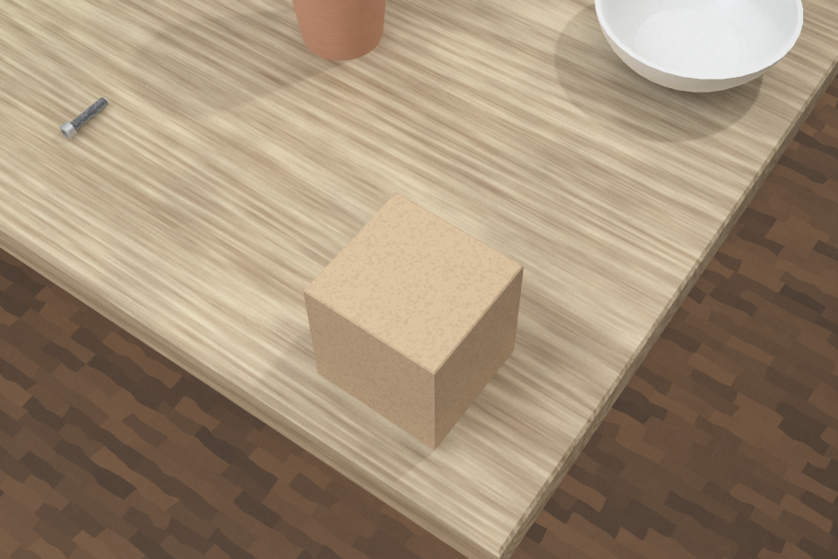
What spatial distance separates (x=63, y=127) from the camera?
0.649 m

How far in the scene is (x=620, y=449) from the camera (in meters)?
1.321

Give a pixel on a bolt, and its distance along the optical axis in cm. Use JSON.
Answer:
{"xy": [82, 118], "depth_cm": 65.6}

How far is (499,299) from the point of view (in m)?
0.507

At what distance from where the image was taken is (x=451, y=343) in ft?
1.607

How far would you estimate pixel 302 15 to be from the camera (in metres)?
0.665

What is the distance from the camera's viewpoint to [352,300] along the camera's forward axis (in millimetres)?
502

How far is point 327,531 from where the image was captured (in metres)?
1.270

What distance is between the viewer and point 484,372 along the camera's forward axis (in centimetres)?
54.8

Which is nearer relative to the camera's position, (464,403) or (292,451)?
(464,403)

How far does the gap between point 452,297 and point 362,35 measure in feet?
0.766

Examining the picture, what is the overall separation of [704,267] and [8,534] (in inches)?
36.88

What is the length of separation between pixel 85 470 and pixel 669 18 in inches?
35.48

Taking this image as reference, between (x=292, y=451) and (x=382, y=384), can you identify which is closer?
(x=382, y=384)

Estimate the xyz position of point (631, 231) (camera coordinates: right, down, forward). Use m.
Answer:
(0.115, -0.026, 0.615)

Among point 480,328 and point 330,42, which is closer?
point 480,328

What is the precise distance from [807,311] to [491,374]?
97.0 centimetres

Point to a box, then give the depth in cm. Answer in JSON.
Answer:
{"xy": [414, 318], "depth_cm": 49.7}

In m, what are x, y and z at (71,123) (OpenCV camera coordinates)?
(-0.199, -0.089, 0.653)
